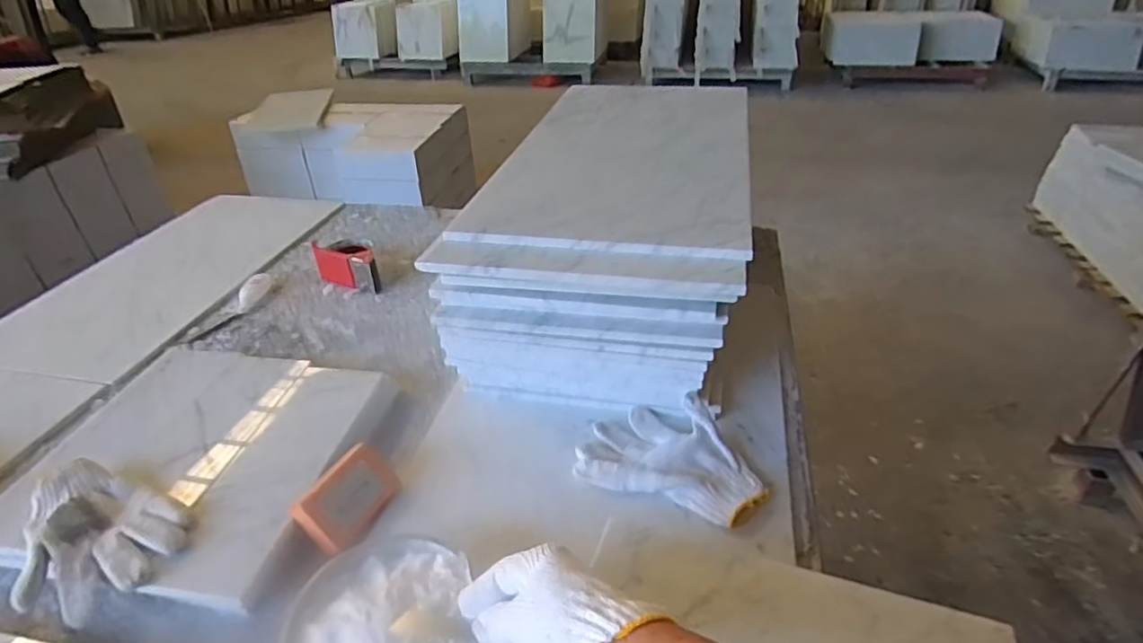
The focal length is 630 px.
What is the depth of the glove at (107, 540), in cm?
59.2
